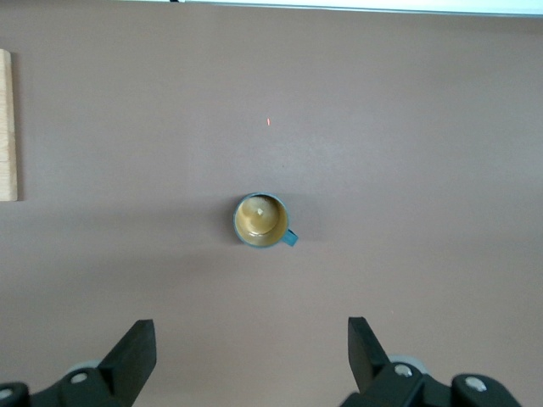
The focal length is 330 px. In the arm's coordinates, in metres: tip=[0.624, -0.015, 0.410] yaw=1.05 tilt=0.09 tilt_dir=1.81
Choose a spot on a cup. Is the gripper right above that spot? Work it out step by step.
Cup: pixel (260, 214)
Going straight down, the gripper lands at: (250, 226)
Offset right in the image: about 0.020 m
Offset up in the image: about 0.022 m
Image right, in the arm's axes = (cos(yaw), sin(yaw)) = (cos(1.05), sin(1.05)) = (0.498, 0.867)
Image up, in the arm's axes = (-sin(yaw), cos(yaw)) = (-0.867, 0.498)
Move = offset right * image right + offset up * image up = 0.020 * (0.498, 0.867) + 0.022 * (-0.867, 0.498) = (-0.009, 0.028) m
Target = tip + move = (0.624, -0.015) + (-0.009, 0.028) = (0.615, 0.013) m
Distance to move = sqrt((-0.009)^2 + 0.028^2) = 0.029 m
Lined up (within 0.02 m)? 0.029 >= 0.02, so no
